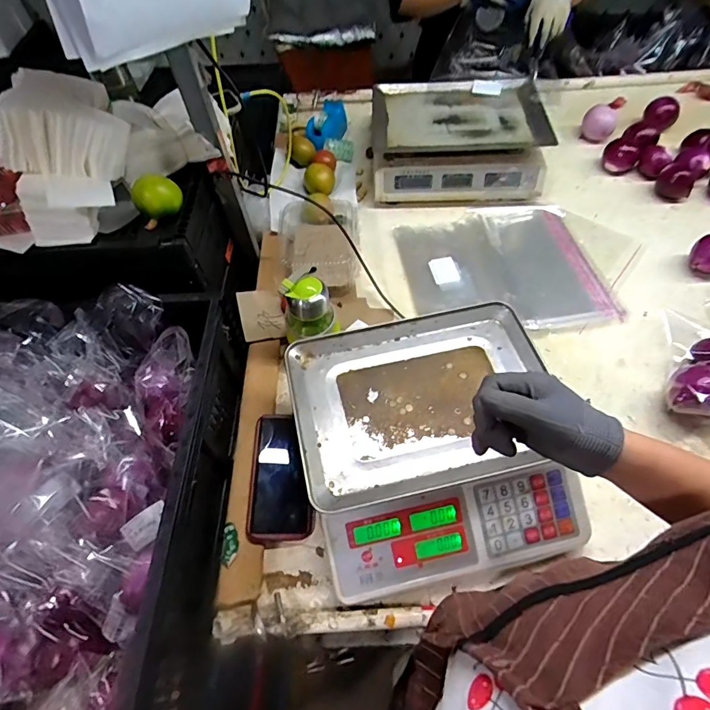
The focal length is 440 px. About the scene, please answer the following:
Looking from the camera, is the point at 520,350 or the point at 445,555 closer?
the point at 445,555

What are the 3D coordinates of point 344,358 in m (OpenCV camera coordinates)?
(-0.014, 0.004, 0.608)

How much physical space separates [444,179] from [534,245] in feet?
0.736

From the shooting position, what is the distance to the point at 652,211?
892mm

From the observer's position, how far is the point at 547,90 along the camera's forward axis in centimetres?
106.7

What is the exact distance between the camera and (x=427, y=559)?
0.515 m

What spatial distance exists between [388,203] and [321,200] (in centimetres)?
14.0

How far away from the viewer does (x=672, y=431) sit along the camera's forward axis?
63.6 centimetres

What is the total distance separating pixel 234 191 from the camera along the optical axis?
28.17 inches

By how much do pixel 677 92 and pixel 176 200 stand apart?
3.594ft

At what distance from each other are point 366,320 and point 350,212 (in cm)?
22.8

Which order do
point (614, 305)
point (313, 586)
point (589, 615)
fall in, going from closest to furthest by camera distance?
point (589, 615) < point (313, 586) < point (614, 305)

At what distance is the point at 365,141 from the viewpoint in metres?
1.110

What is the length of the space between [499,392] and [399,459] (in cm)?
20.0

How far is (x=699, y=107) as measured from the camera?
40.18 inches

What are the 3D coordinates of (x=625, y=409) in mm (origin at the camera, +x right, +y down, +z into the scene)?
(401, 81, 658)

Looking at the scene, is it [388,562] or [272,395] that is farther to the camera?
[272,395]

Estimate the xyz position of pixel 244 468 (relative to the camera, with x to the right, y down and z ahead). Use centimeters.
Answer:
(-15.0, 15.3, 60.0)

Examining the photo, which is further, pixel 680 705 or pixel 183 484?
pixel 183 484

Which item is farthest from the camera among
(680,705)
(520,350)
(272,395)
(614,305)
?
(614,305)

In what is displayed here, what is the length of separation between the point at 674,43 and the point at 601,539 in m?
1.231

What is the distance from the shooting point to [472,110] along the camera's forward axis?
0.942 m

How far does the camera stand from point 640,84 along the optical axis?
108.7 cm
